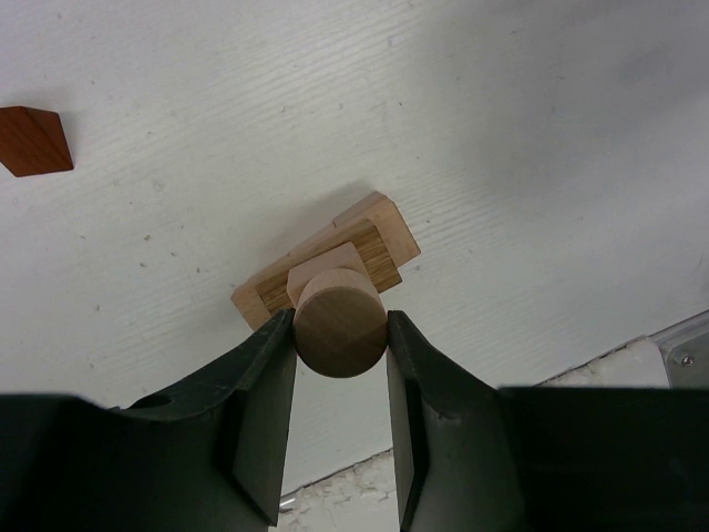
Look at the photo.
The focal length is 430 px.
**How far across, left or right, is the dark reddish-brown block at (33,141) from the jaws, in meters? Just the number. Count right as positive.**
-0.148

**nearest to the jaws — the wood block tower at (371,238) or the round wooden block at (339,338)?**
round wooden block

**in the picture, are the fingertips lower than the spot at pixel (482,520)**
no

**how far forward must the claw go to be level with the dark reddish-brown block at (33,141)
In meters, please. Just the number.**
0.102

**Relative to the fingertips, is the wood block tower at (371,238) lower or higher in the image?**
higher

